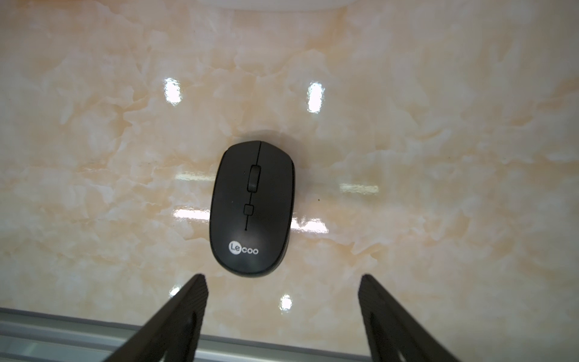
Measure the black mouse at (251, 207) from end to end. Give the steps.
Physical span ≈ 8.8 cm
Endpoints: (242, 275), (260, 141)
Span in the image = √((260 − 242)² + (275 − 141)²) = 135 px
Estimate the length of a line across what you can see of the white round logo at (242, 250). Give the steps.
Physical span ≈ 1.7 cm
Endpoints: (228, 245), (251, 253)
Span in the image = √((251 − 228)² + (253 − 245)²) = 24 px
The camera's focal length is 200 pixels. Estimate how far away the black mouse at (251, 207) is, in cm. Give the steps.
Distance = focal length × physical span / span in the image = 200 × 8.8 / 135 = 13.0 cm
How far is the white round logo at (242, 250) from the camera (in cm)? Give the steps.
Distance = focal length × physical span / span in the image = 200 × 1.7 / 24 = 14.2 cm
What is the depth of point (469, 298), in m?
0.163
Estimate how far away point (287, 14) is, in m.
0.135
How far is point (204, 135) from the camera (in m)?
0.156
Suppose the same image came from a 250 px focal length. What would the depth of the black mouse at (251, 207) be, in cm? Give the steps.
Distance = focal length × physical span / span in the image = 250 × 8.8 / 135 = 16.3 cm
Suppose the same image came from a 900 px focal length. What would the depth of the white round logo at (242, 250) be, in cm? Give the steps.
Distance = focal length × physical span / span in the image = 900 × 1.7 / 24 = 63.8 cm
